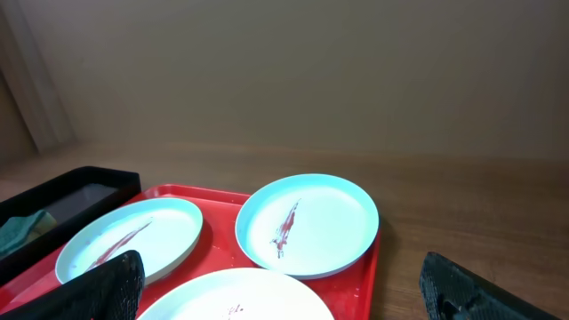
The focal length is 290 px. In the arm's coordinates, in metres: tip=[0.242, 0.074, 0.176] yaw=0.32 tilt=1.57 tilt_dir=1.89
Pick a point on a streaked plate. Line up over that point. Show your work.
Streaked plate: pixel (252, 293)
Going straight down, the gripper lands: below the image
Error right in the image ≈ -0.049 m
Error up in the image ≈ 0.139 m
Image right, in the arm's axes = (cos(yaw), sin(yaw)) = (cos(0.32), sin(0.32)) = (0.949, 0.315)
Image up, in the arm's axes = (-sin(yaw), cos(yaw)) = (-0.315, 0.949)
Move = error right × image right + error up × image up = -0.049 × (0.949, 0.315) + 0.139 × (-0.315, 0.949) = (-0.090, 0.116) m
New position = tip + move = (0.242, 0.074) + (-0.090, 0.116) = (0.152, 0.190) m
Distance to move = √((-0.090)² + 0.116²) = 0.147 m
Lined up already (within 0.02 m)? 0.147 ≥ 0.02, so no
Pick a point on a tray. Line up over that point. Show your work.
Tray: pixel (344, 289)
Going straight down, the gripper lands: below the image
Error right in the image ≈ 0.047 m
Error up in the image ≈ 0.145 m
Image right, in the arm's axes = (cos(yaw), sin(yaw)) = (cos(0.32), sin(0.32)) = (0.949, 0.315)
Image up, in the arm's axes = (-sin(yaw), cos(yaw)) = (-0.315, 0.949)
Move = error right × image right + error up × image up = 0.047 × (0.949, 0.315) + 0.145 × (-0.315, 0.949) = (-0.001, 0.152) m
New position = tip + move = (0.242, 0.074) + (-0.001, 0.152) = (0.241, 0.226) m
Distance to move = √((-0.001)² + 0.152²) = 0.152 m
Lined up already (within 0.02 m)? 0.152 ≥ 0.02, so no
